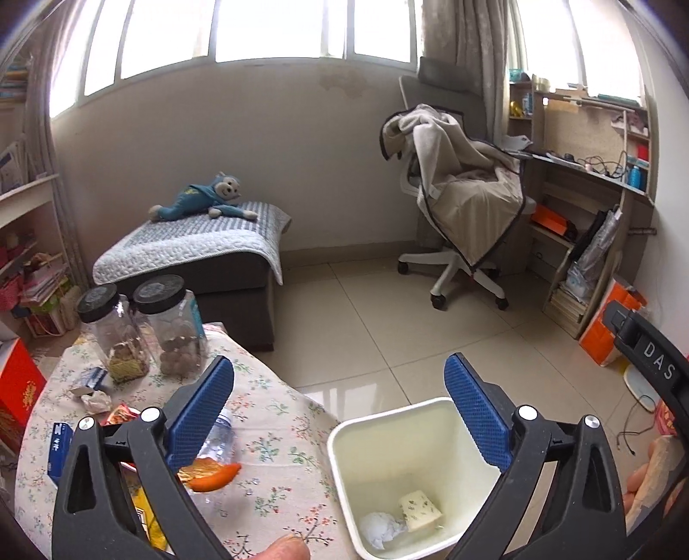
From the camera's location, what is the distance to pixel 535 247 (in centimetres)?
132.7

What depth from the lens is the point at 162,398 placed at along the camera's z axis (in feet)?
1.108

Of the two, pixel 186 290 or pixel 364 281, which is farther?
pixel 364 281

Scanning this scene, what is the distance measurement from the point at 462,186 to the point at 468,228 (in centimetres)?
14.4

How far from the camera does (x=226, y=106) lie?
88.6 centimetres

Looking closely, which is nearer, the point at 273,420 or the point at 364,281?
the point at 273,420

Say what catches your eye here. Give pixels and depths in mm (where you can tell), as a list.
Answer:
- orange peel (215, 476)
- crumpled wrapper (97, 401)
- clear plastic bottle (218, 440)
- tabletop (280, 435): 316 mm
- crumpled white tissue (380, 529)
- white bin (345, 435): 332 mm

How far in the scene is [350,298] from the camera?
110.2 centimetres

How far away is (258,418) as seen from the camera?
0.338 metres

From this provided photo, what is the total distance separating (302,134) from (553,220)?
1333 mm

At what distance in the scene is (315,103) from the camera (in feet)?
3.251

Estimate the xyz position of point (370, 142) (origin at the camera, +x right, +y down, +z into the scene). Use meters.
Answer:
(0.150, -0.692, 1.149)

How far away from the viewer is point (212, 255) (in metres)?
0.590

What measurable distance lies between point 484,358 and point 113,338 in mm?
1001

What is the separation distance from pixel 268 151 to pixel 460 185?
2.673ft

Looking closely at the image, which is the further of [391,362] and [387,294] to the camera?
[387,294]

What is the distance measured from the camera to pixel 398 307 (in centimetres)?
104.4

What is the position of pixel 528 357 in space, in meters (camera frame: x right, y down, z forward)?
(0.690, 0.263, 0.766)
